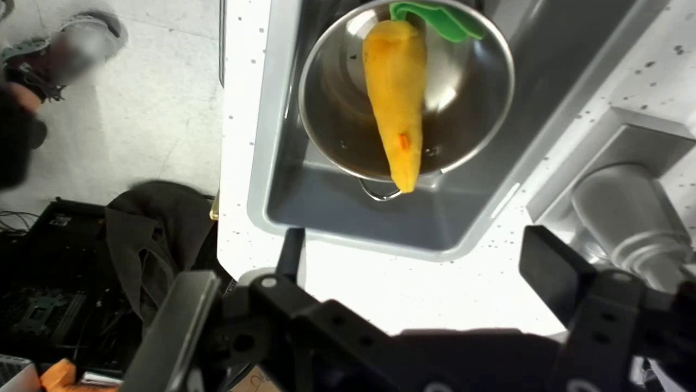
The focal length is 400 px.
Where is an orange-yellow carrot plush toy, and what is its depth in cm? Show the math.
Position in the image: (396, 92)
Edge pixels: (371, 106), (423, 106)
Apparent size = 423 - 371 = 52 px
Physical size ≈ 3.3 cm
Depth = focal length · physical size / apparent size = 400 · 3.3 / 52 = 25.4 cm
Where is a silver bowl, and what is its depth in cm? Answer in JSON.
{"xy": [337, 109], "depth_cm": 28.4}
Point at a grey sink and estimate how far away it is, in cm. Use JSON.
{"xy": [348, 203], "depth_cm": 34.6}
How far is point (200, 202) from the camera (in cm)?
105.7
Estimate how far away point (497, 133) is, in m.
0.284
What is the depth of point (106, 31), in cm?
77.5
